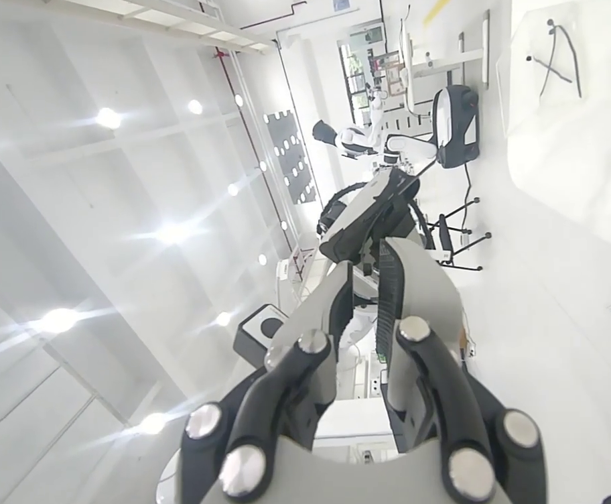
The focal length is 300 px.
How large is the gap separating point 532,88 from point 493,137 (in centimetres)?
228.2

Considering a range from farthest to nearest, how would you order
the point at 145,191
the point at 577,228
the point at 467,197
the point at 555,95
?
the point at 145,191, the point at 467,197, the point at 577,228, the point at 555,95

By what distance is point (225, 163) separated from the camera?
7.14 metres

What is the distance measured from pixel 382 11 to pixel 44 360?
8.12 meters

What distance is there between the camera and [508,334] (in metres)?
2.41

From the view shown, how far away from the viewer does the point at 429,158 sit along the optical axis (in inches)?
108.87

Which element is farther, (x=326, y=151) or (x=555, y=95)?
(x=326, y=151)

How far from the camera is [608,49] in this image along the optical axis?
20.9cm

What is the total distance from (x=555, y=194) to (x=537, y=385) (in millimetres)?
2423

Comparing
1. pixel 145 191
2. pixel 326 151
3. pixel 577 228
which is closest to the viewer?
pixel 577 228

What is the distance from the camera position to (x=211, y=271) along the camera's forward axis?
6.60 meters

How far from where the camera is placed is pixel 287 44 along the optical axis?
22.882 ft

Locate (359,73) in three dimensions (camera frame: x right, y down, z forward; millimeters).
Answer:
(1207, -3820, 6371)

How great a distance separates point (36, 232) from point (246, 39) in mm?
5468

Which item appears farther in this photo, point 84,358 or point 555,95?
point 84,358

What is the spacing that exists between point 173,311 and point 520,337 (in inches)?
224.15

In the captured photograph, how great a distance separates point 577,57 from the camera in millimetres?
247

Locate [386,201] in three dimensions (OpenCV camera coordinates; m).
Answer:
(0.043, -0.026, 0.152)

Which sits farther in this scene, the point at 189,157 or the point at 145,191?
the point at 189,157

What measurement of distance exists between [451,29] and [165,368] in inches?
254.56

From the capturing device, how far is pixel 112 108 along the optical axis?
580.2cm

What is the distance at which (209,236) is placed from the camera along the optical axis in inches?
262.87

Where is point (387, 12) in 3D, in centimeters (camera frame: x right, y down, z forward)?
(167.8, -476.1, 586.1)
